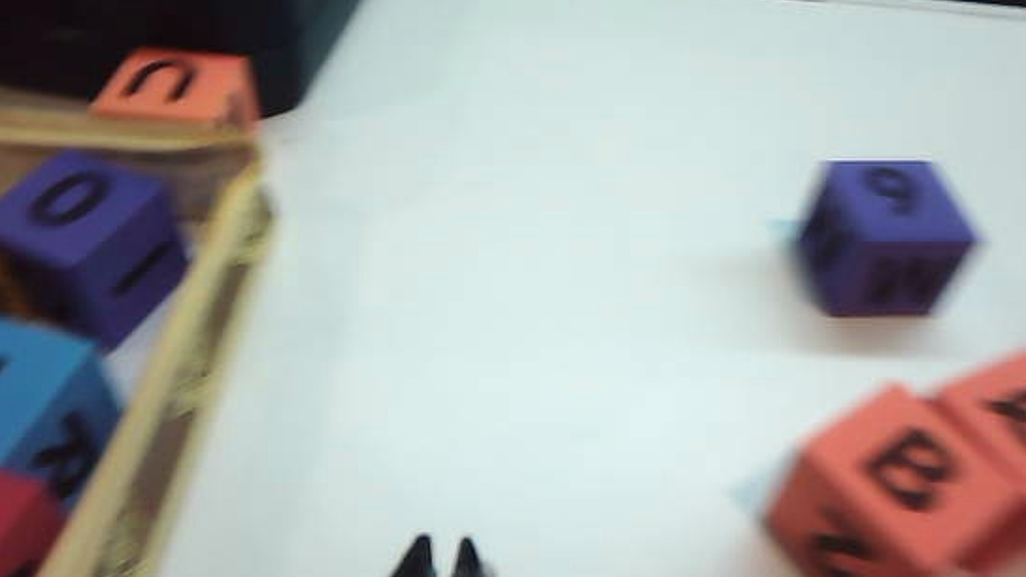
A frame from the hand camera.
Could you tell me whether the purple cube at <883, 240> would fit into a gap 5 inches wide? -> yes
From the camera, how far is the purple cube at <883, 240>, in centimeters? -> roughly 35.1 centimeters
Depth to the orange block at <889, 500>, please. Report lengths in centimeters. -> roughly 26.6 centimeters
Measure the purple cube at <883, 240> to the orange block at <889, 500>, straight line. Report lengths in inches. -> roughly 4.8 inches
